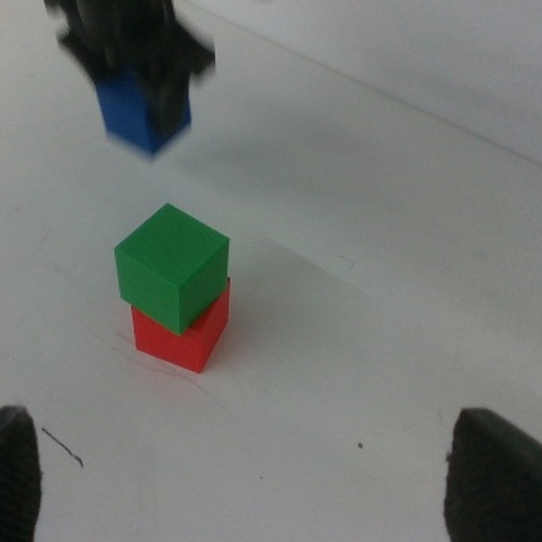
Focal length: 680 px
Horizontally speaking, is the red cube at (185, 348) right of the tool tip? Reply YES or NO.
NO
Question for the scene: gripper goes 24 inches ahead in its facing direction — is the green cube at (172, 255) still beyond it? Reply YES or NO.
NO
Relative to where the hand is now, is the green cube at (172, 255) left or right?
left
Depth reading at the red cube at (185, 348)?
18.1 inches
